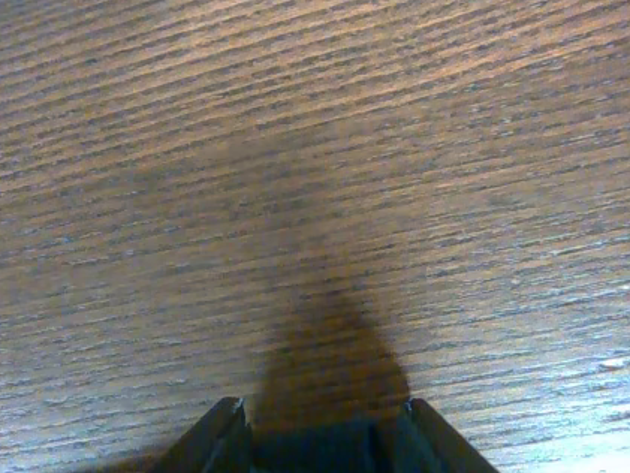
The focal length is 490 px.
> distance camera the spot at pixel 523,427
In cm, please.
9.5 cm
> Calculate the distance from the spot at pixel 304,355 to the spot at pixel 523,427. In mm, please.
46 mm
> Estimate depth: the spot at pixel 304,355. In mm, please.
100 mm
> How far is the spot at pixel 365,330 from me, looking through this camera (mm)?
98 mm
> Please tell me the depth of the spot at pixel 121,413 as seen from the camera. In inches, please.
4.1 in
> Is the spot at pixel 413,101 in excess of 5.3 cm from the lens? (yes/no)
yes
